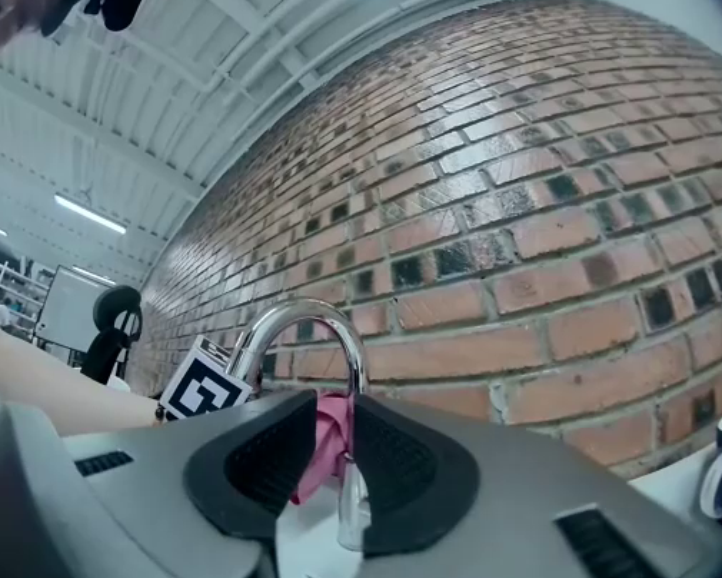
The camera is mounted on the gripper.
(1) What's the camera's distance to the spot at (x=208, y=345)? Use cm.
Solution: 18.3 cm, roughly.
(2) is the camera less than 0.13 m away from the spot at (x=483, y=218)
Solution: No.
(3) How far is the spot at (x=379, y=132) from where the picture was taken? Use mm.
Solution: I'd say 473 mm.
